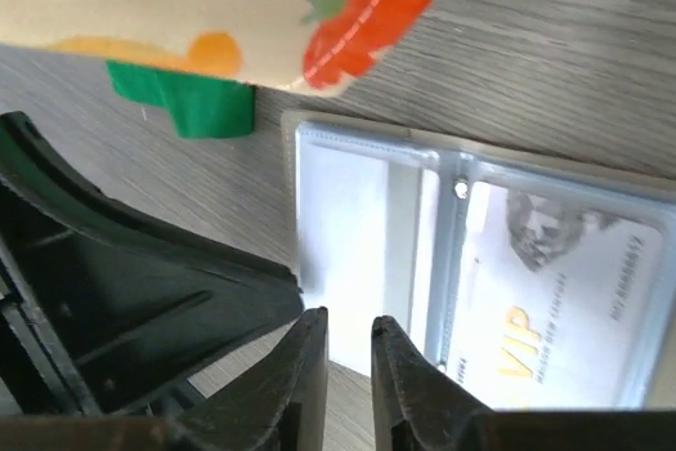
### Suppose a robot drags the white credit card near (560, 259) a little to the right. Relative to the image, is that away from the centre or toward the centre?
away from the centre

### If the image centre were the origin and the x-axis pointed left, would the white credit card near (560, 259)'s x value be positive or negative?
negative

